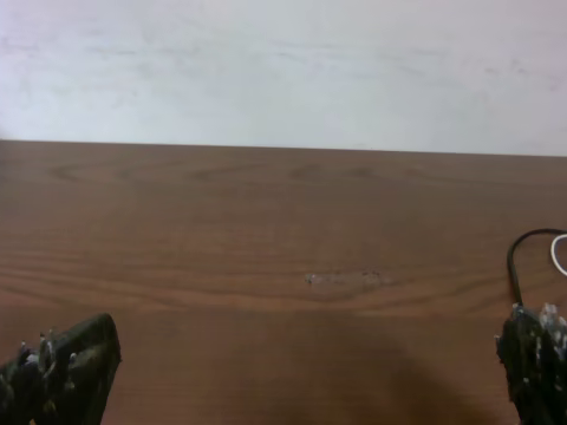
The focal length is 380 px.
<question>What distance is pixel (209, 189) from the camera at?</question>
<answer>That's 49.8 cm.</answer>
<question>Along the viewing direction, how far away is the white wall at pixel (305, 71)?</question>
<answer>About 55.0 cm.</answer>
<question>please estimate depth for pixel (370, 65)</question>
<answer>Pixel (370, 65) sits about 53.8 cm away.</answer>
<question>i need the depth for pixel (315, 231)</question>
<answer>Somewhere near 41.9 cm.</answer>
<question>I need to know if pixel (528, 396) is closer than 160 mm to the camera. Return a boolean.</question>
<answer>True</answer>
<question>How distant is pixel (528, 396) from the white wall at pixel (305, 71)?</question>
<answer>Roughly 52.8 cm in a straight line.</answer>
